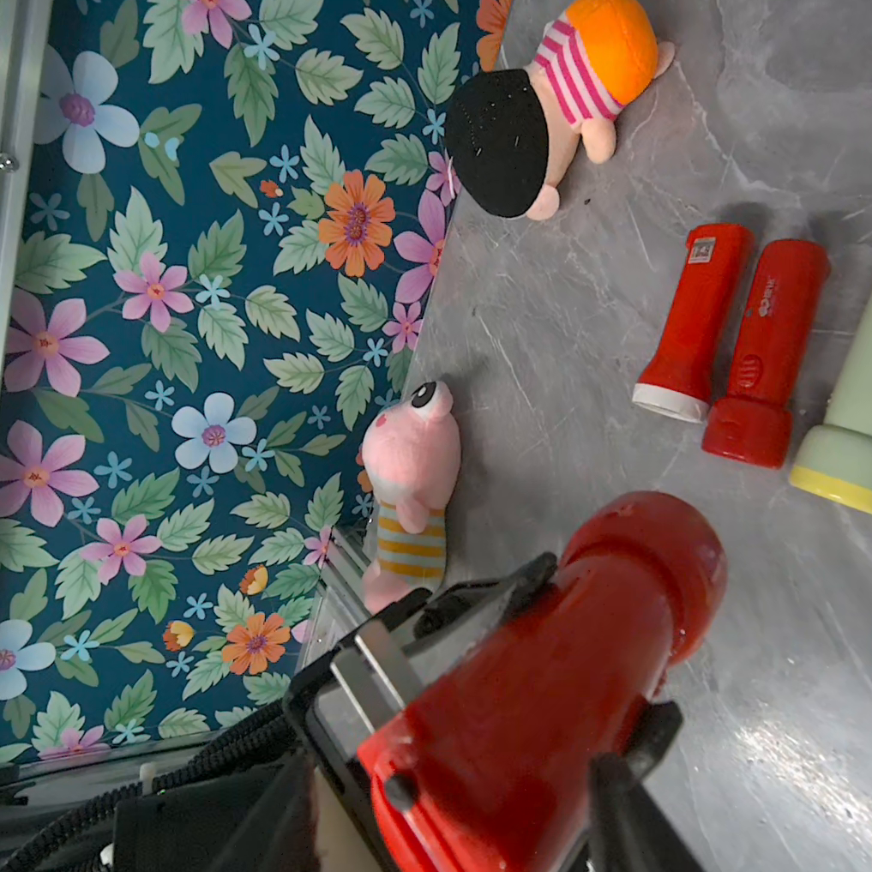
With respect to the gripper tips, the lateral displacement of the red flashlight at pixel [751, 422] is 17.2 centimeters right.
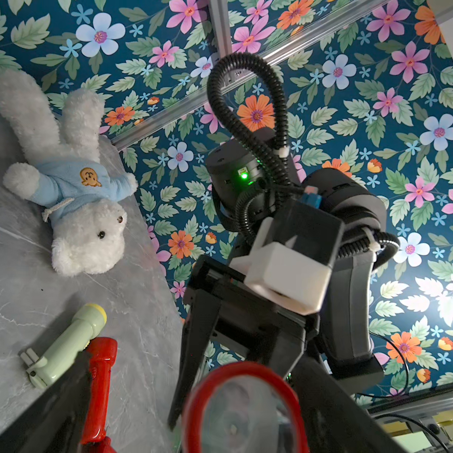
With respect to the gripper tips, the lateral displacement of the white plush bear at pixel [64, 180] is 20.3 centimeters left.
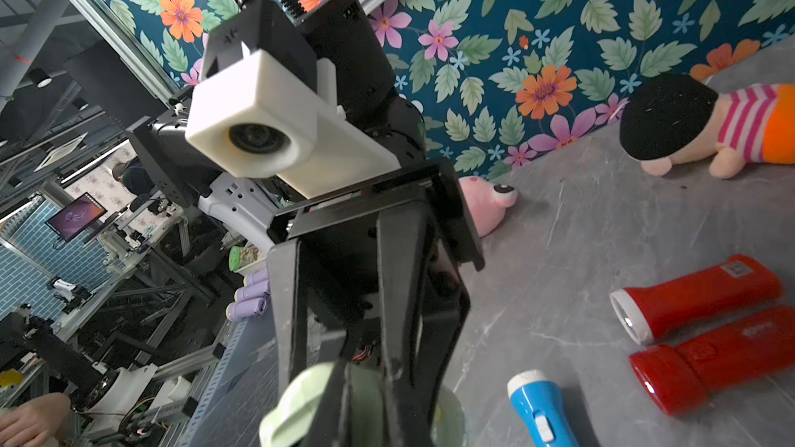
With respect to the gripper tips, the lateral displacement of the blue flashlight at pixel [535, 394] is 16.2 centimeters right.
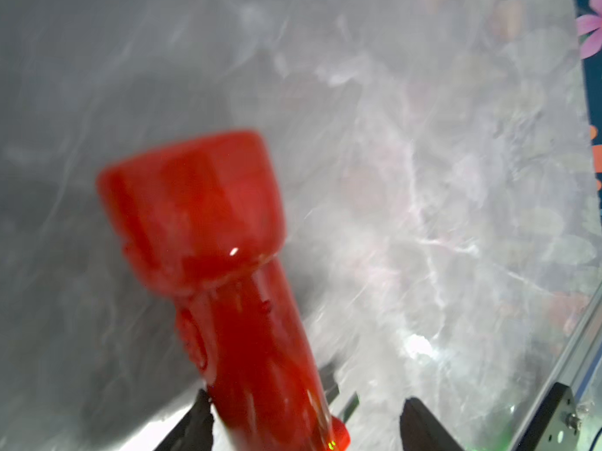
With respect to the gripper tips, the lateral displacement of the red flashlight at pixel [244, 349] is 1.9 centimeters left.
